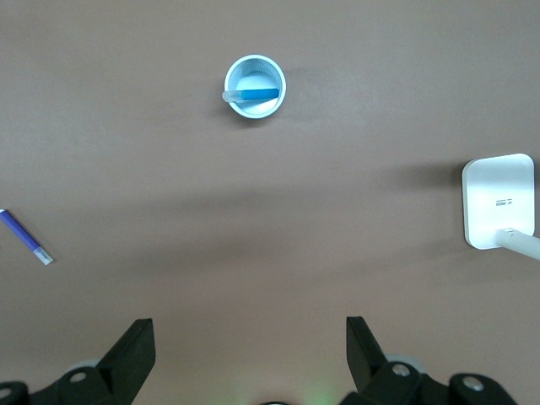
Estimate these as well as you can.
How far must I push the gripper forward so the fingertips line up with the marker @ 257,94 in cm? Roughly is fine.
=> approx. 38 centimetres
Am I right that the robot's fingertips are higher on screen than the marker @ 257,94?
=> no
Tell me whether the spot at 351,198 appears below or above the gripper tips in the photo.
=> above
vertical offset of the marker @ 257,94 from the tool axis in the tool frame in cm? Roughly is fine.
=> up 19 centimetres
